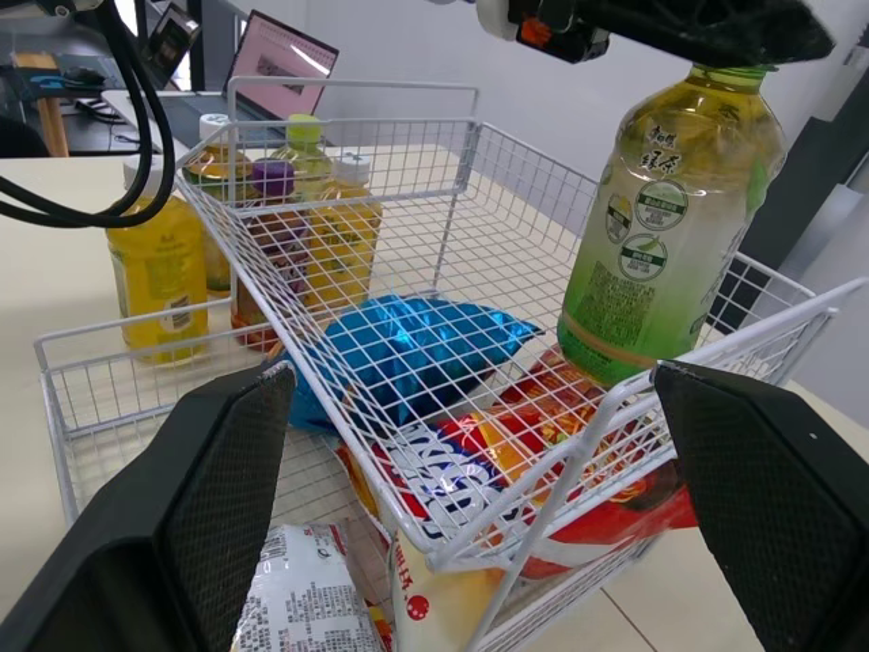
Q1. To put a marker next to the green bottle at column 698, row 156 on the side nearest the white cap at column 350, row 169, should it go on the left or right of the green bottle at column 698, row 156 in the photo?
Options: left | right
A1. left

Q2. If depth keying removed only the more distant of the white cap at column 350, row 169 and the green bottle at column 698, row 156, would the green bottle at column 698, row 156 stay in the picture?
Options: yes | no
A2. yes

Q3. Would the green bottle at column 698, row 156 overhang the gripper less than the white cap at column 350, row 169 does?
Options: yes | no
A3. no

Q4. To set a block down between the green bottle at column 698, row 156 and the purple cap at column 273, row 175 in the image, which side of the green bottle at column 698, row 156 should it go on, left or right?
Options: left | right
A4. left

